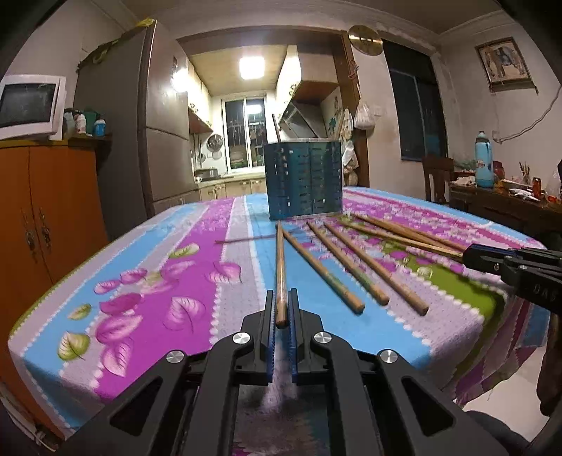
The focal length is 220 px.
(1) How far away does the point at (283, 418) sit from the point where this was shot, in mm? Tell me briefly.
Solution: Around 69 millimeters.
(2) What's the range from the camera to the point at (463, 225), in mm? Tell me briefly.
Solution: Depth: 275 millimeters.
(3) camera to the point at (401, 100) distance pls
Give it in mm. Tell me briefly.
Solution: About 1469 millimeters from the camera.
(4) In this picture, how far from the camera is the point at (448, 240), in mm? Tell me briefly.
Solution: Roughly 210 millimeters.
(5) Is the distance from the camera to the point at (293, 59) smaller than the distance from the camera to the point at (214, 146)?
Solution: yes
